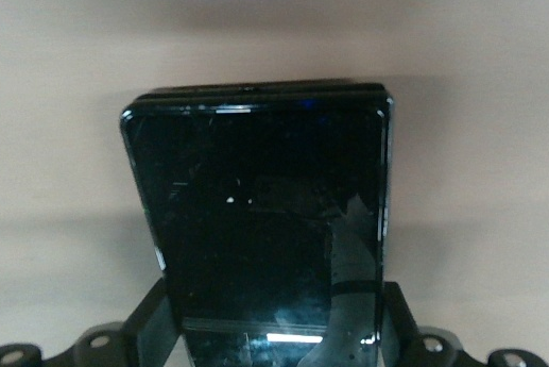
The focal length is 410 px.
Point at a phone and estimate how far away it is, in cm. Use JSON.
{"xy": [260, 177], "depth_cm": 11.1}
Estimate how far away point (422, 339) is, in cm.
11.0
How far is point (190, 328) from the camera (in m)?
0.137
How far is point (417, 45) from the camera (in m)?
0.110
